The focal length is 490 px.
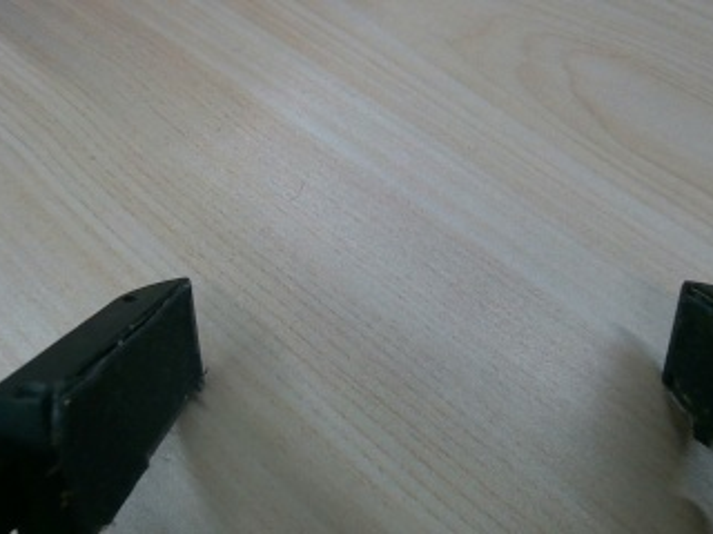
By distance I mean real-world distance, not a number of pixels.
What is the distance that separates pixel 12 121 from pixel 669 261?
17.2cm

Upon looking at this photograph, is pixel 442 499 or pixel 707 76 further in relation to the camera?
pixel 707 76

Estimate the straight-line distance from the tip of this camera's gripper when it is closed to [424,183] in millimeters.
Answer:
29

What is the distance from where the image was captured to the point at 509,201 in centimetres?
11.7

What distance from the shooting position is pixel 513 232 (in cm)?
11.4

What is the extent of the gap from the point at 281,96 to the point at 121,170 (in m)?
0.05

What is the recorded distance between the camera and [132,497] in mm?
93

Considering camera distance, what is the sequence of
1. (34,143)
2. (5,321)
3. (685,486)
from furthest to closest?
(34,143), (5,321), (685,486)

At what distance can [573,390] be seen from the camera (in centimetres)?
9.7

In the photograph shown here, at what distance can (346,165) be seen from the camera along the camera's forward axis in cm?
12.4

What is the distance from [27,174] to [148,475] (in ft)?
0.27

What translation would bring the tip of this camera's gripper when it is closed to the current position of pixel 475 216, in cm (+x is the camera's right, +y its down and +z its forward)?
(1.3, -1.9, 0.4)

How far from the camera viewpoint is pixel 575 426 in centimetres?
9.4

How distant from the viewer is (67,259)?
0.12 meters

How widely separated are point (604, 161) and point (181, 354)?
0.360 feet

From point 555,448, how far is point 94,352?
3.21 inches

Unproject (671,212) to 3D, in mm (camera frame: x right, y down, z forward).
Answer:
(78, -14, 114)

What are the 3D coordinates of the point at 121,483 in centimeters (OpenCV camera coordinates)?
(-3.1, 2.9, 6.7)

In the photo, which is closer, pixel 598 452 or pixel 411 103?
pixel 598 452

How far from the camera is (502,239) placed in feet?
0.37

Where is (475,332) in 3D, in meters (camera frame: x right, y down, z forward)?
(0.026, 0.014, 0.103)

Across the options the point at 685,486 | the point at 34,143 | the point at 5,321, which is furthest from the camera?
the point at 34,143

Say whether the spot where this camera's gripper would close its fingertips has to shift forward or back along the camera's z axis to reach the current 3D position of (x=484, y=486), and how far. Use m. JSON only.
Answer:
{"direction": "back", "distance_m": 0.022}

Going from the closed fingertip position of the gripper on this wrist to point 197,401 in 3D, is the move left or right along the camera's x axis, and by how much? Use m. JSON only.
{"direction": "left", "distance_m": 0.049}

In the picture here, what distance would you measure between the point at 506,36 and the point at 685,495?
12.7cm

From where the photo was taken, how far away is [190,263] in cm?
11.4

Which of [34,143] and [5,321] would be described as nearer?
[5,321]
